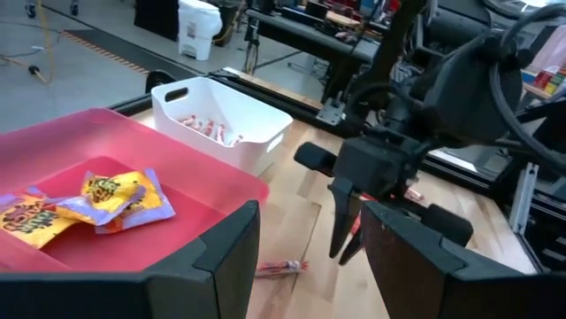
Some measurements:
1. What depth would a depth sensor at the camera report for point (172, 245) (mm)? A rough figure will do. Number only.
307
2. Using depth, how far is point (16, 216) from point (52, 33) (mm)? A rough figure will do. Number only.
3740
3. Estimate the camera's range to point (16, 216). [mm] A rough figure will do. Number only.
267
4. Check: point (465, 86) nearer than 300 mm to camera? Return a boolean.
True
5. Which is farther from the spot the photo was taken from, point (52, 33) or point (192, 229)?
point (52, 33)
6. From this vantage point, how far off is point (473, 221) (mm)? A rough figure will do. Number only.
536
